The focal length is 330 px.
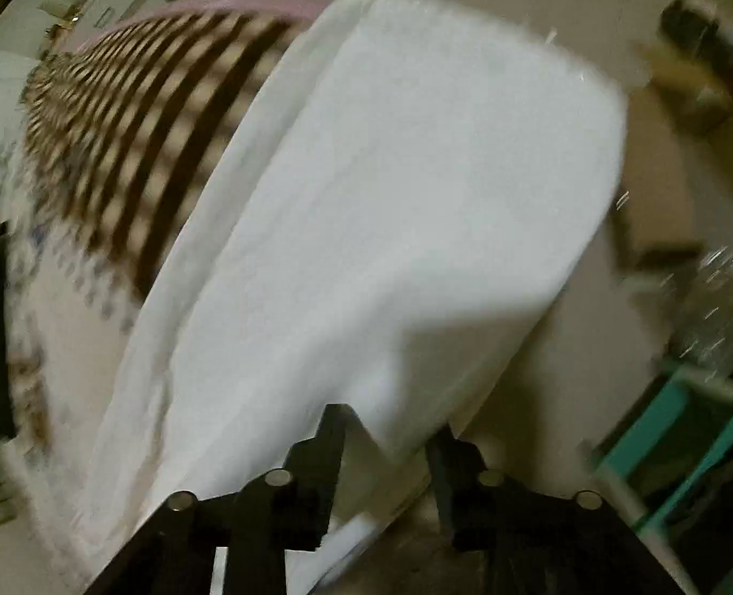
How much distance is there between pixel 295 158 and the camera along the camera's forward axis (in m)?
0.12

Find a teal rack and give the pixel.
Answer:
(712, 452)

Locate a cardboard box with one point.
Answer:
(696,89)

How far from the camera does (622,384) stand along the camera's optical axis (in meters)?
0.39

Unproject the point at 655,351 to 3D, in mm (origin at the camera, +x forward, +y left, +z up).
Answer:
(377, -471, -75)

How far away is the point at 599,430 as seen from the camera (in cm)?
40.0

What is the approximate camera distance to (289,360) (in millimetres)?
124

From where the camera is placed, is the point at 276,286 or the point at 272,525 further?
the point at 276,286

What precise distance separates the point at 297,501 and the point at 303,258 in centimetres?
8.4

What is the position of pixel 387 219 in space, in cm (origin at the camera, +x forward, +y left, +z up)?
(11.4, -0.7, 2.8)

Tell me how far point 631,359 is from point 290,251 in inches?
21.04

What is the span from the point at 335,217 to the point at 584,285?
0.46 m

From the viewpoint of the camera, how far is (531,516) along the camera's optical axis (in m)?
0.06

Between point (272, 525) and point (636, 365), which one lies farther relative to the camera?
point (636, 365)

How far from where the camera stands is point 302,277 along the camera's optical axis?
0.400 ft

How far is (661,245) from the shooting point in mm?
370

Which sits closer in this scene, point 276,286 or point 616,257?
point 276,286

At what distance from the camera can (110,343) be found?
0.16 meters

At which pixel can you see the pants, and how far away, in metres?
(385, 207), 0.114 metres

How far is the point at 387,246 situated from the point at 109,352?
0.18 metres
